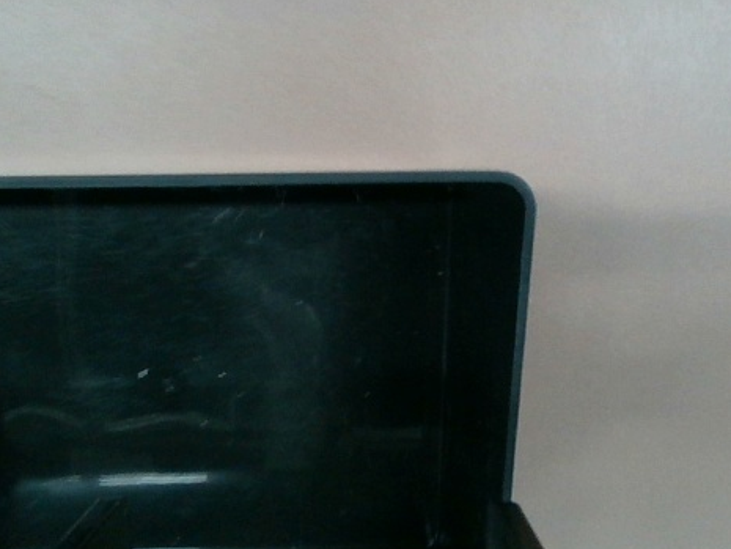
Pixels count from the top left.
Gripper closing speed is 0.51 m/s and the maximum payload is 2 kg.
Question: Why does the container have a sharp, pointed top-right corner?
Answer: It doesn't; that corner is rounded.

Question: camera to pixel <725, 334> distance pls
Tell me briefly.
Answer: Estimated at 34 centimeters.

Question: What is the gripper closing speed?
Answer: 0.51 m/s

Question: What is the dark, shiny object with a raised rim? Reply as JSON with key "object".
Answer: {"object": "bin or tray"}

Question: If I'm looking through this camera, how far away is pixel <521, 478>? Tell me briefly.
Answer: Around 35 centimeters.

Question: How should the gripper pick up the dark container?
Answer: Grip it by its thin raised rim, with one finger on each side of the wall.

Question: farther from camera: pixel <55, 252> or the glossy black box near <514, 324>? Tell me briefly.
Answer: The farther one is pixel <55, 252>.

